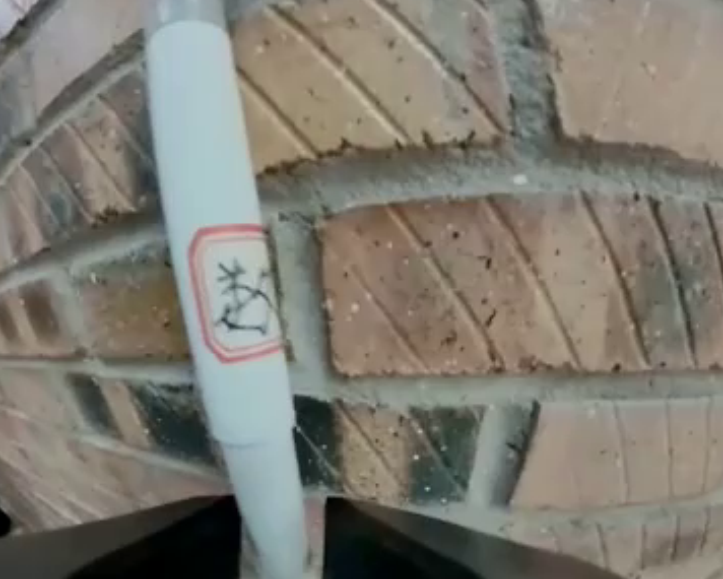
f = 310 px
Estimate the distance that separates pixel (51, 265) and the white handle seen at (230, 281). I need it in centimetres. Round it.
Approximately 13cm
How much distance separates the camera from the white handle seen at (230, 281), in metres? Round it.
Approximately 0.06m
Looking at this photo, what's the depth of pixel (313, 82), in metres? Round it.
Approximately 0.07m
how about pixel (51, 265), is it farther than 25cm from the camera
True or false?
False
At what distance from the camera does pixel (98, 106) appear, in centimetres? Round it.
Approximately 8cm
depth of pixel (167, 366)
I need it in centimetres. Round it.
Approximately 11cm
